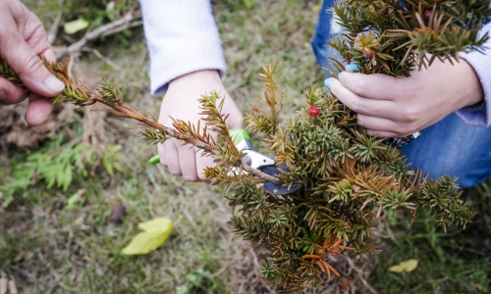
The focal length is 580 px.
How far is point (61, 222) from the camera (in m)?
1.075
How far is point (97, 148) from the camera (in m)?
1.116
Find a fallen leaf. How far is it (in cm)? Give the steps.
Position in the image: (149, 236)
Edge pixels: (123, 254), (171, 220)
Span in the image = sqrt((171 - 123)**2 + (254 - 220)**2) = 59 px
Real span ~ 10.0 cm
Distance = focal length * real span / span in the image = 580 * 10.0 / 59 = 98.3 cm
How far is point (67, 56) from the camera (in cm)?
124.5
